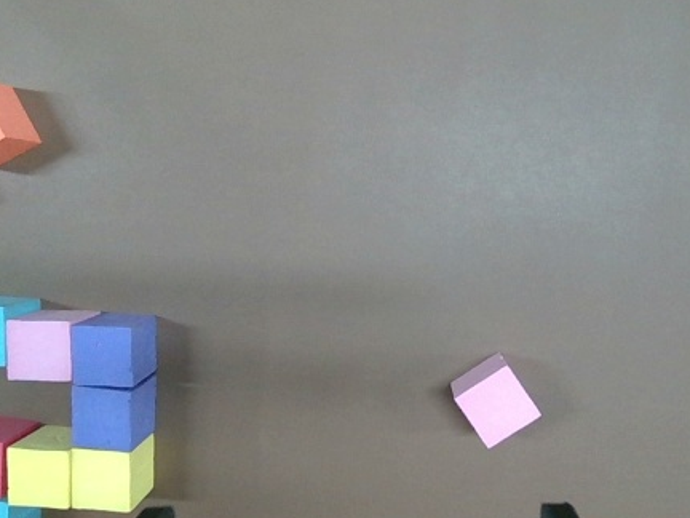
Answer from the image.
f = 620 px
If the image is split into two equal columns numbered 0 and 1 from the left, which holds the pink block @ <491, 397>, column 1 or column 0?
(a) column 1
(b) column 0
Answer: a
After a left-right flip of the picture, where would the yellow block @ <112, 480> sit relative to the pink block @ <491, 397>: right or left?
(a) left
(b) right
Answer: b
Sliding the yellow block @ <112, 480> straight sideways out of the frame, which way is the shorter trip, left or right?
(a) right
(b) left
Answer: b
